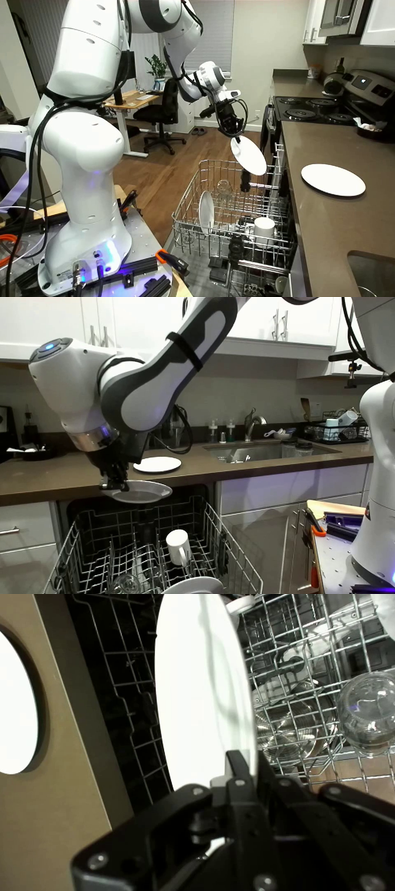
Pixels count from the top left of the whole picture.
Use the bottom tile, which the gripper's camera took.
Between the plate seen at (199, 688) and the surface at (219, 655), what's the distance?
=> They're about 1.6 in apart.
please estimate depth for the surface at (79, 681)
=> Estimated at 13.7 in.
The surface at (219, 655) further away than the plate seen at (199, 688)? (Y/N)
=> N.
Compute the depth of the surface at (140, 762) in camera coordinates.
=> The camera is 21.2 in from the surface at (140, 762).
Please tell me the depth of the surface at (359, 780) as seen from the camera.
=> About 21.3 in from the camera.
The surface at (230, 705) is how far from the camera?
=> Roughly 7.4 in.
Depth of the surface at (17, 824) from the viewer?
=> Looks like 18.7 in.
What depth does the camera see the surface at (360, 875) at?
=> I'd say 2.8 in.
